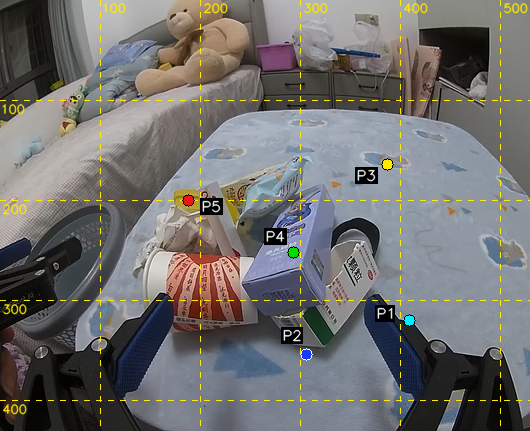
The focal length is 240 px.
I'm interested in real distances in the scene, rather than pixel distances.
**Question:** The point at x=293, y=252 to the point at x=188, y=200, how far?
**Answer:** 13.3 centimeters

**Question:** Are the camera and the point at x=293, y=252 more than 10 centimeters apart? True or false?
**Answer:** true

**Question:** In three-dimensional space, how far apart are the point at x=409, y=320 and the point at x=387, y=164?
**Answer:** 26.3 centimeters

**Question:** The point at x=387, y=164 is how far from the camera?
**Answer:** 34.4 centimeters

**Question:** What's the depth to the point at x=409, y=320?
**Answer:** 16.0 centimeters

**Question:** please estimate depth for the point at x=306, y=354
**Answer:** 15.7 centimeters

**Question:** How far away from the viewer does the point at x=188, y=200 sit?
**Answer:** 23.0 centimeters

